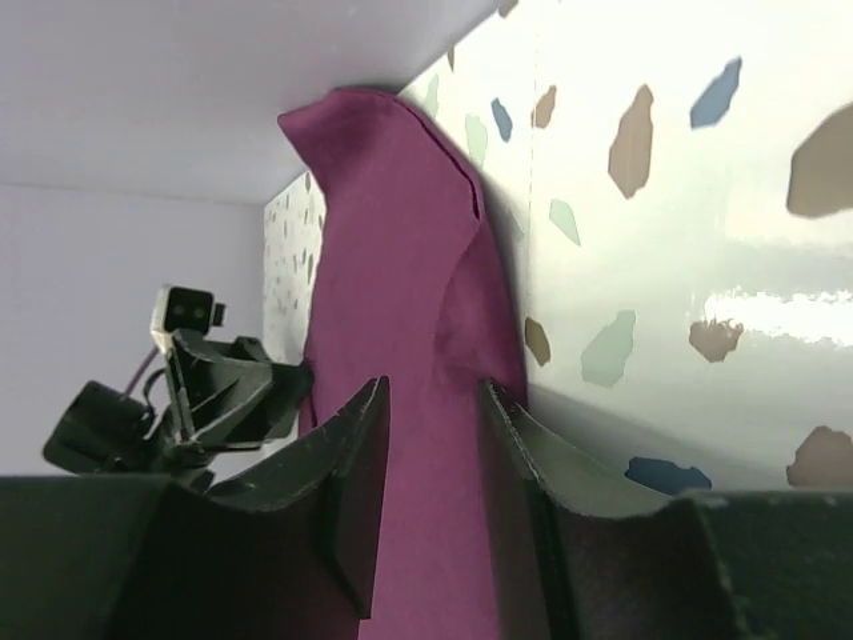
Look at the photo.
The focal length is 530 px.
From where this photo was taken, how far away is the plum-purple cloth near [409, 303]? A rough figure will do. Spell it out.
two hundred nine millimetres
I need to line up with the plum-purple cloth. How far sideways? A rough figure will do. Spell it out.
ten millimetres left
